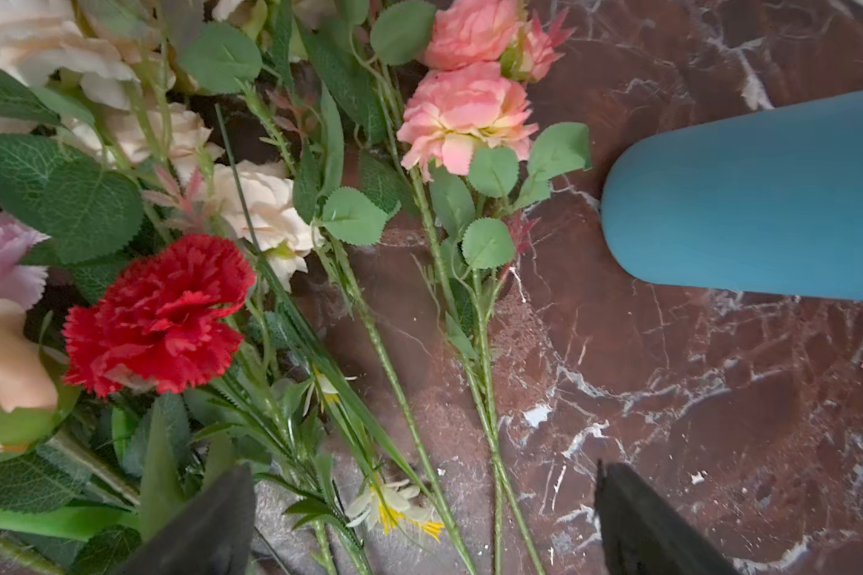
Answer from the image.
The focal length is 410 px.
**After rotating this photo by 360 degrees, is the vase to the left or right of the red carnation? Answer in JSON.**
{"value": "right"}

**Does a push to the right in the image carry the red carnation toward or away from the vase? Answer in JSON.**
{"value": "toward"}

